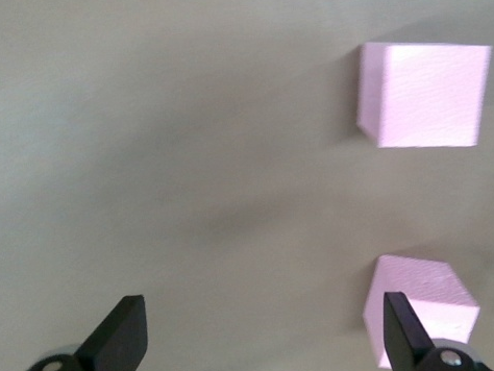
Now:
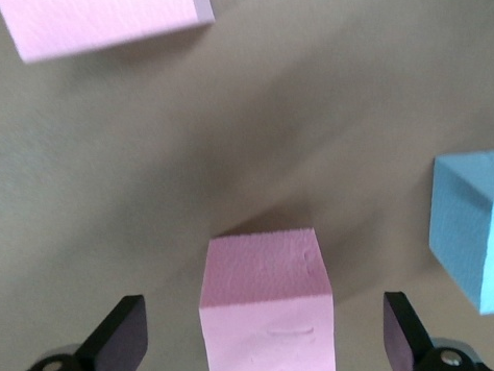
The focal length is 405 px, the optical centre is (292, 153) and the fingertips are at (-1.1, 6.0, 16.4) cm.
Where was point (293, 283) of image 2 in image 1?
[446, 295]
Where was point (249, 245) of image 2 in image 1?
[410, 264]
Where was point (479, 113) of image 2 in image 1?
out of view
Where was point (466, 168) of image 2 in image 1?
out of view
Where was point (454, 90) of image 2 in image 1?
out of view
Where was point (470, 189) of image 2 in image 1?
out of view
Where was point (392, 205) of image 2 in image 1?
out of view
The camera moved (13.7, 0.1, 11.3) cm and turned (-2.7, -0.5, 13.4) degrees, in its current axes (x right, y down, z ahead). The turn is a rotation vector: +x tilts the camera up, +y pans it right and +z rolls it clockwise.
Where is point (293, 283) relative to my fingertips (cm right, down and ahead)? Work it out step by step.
Match in image 1: (446, 295)
Lens distortion: small
With the camera's turn undone = (446, 295) rotated by (2.7, 0.5, -13.4) degrees = (474, 235)
Parallax in x = 474 - 293 = 181 px
Pixels from centre = 474 - 292 = 182 px
Depth = (focal length * move right - pixels from centre * move ahead) / parallax = (405 * 13.7 - 182 * 11.3) / 181 = (5548.5 - 2056.6) / 181 = 3491.9 / 181 = 19.3 cm
Right of the camera = (x - centre x) * depth / focal length = (293 - 292) * 19.3 / 405 = 0.0 cm
Down from the camera = (y - centre y) * depth / focal length = (283 - 153) * 19.3 / 405 = 6.2 cm
From the fingertips = (right, down, depth) - fingertips = (0.0, 6.2, 19.3) - (-1.1, 6.0, 16.4) = (1.1, 0.2, 2.9) cm
Between the fingers? no
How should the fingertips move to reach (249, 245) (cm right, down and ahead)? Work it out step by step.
Match in image 1: (410, 264)
Lens distortion: small
With the camera's turn undone = (410, 264) rotated by (2.7, 0.5, -13.4) degrees = (433, 214)
Parallax in x = 433 - 249 = 184 px
Pixels from centre = 433 - 292 = 141 px
Depth = (focal length * move right - pixels from centre * move ahead) / parallax = (405 * 13.7 - 141 * 11.3) / 184 = (5548.5 - 1593.3) / 184 = 3955.2 / 184 = 21.5 cm
Right of the camera = (x - centre x) * depth / focal length = (249 - 292) * 21.5 / 405 = -2.3 cm
Down from the camera = (y - centre y) * depth / focal length = (245 - 153) * 21.5 / 405 = 4.9 cm
From the fingertips = (right, down, depth) - fingertips = (-2.3, 4.9, 21.5) - (-1.1, 6.0, 16.4) = (-1.2, -1.1, 5.1) cm
Between the fingers? no
